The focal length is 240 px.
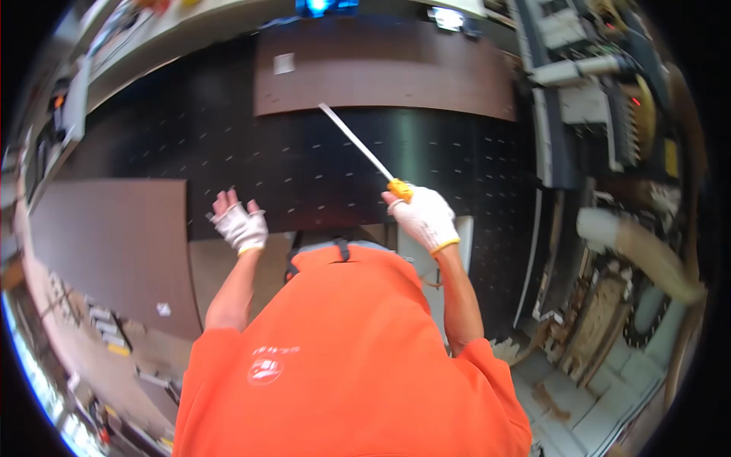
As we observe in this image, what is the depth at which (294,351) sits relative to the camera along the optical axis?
0.245 meters

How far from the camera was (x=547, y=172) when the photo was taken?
0.461 meters

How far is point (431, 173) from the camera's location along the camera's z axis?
628mm

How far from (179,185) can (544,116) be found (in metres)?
1.034

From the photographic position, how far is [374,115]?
1.873 ft

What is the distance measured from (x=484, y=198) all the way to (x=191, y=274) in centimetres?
94.7

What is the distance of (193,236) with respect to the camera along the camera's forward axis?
583 mm

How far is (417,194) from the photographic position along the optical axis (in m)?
0.397

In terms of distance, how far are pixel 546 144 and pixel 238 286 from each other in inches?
32.80

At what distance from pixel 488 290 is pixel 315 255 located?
640 mm

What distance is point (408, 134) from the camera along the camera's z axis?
0.590 meters

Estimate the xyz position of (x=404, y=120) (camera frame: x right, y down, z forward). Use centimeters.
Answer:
(13.0, -29.1, 57.9)

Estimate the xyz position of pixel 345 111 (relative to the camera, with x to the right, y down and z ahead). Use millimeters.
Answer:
(-28, -304, 556)

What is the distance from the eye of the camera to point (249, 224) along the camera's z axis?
21.97 inches

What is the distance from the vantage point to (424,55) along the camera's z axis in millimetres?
515

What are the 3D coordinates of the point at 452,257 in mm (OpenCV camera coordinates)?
(161, 49, 369)

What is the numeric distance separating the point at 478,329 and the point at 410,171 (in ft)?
1.422
